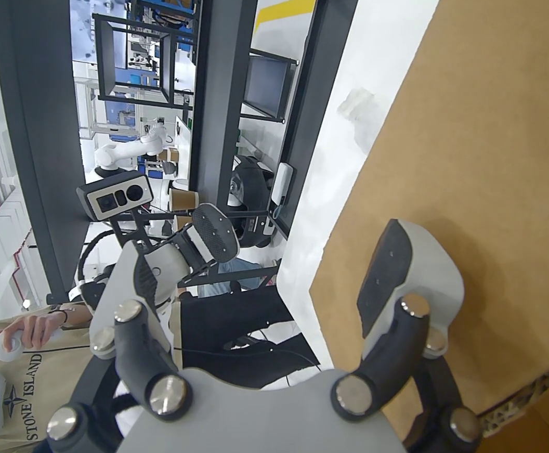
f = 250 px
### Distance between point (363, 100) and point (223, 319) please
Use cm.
~73.5 centimeters

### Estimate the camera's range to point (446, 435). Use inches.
~2.3 inches

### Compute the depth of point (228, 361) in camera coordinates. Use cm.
~77.2 centimeters

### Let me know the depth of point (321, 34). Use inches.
~29.4 inches

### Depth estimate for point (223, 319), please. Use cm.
~81.0 centimeters

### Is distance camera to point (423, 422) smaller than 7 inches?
yep

